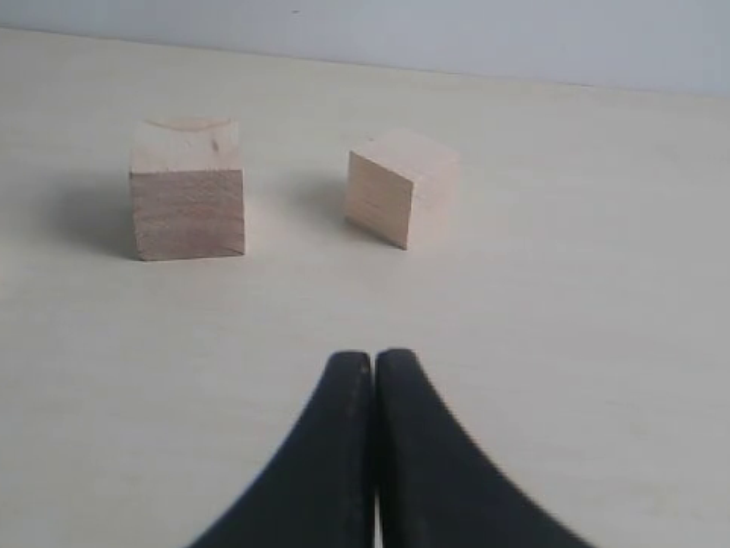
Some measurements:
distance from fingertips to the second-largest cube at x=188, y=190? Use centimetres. 30.3 centimetres
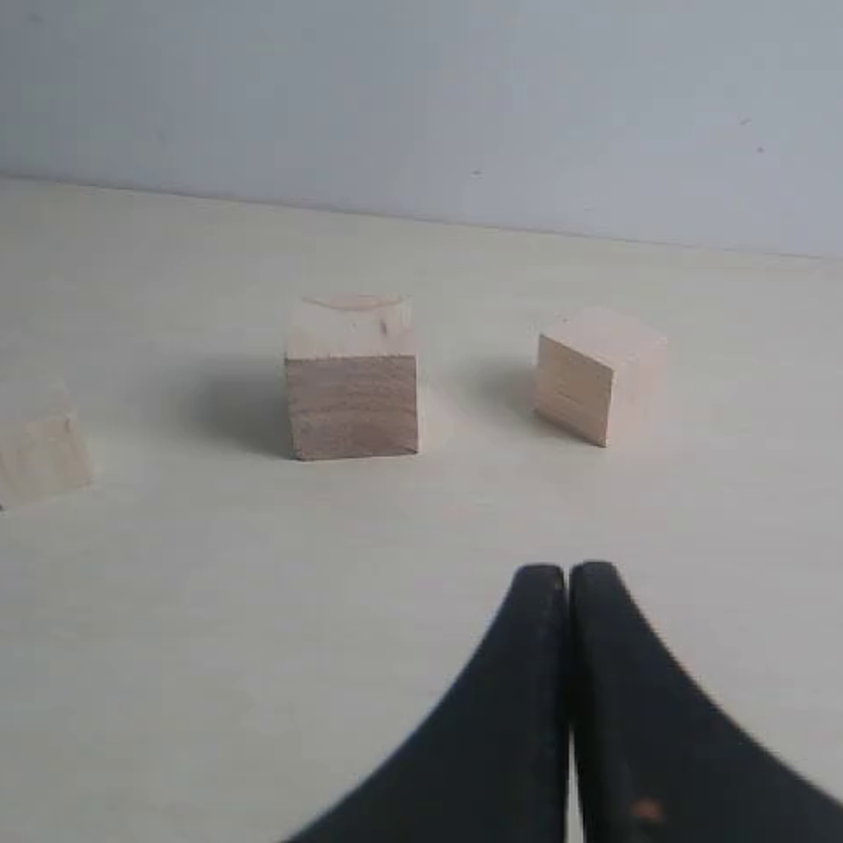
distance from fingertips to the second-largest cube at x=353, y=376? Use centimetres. 30.3 centimetres
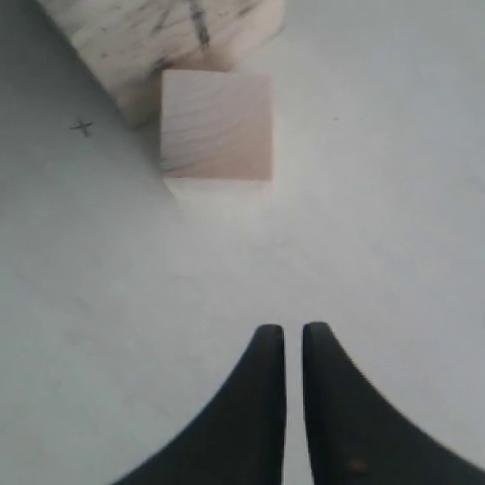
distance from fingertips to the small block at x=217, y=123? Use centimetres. 8.9 centimetres
